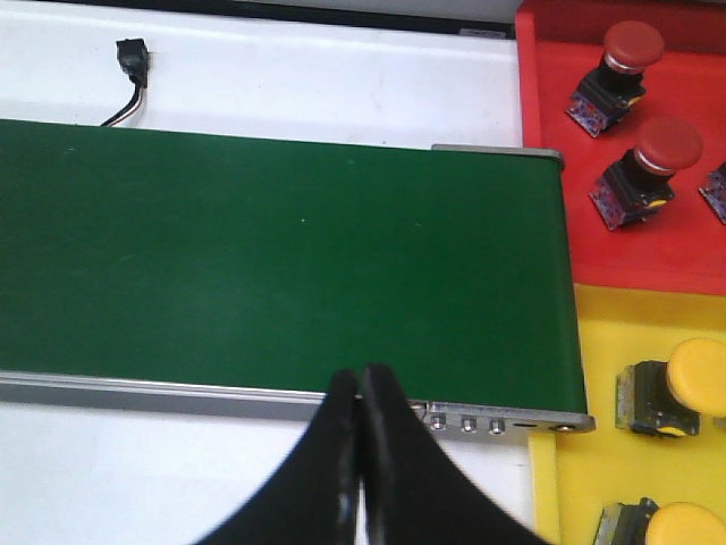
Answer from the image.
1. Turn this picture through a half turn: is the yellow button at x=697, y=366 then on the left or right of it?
Left.
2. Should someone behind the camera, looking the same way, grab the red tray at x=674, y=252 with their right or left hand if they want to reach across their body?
Left.
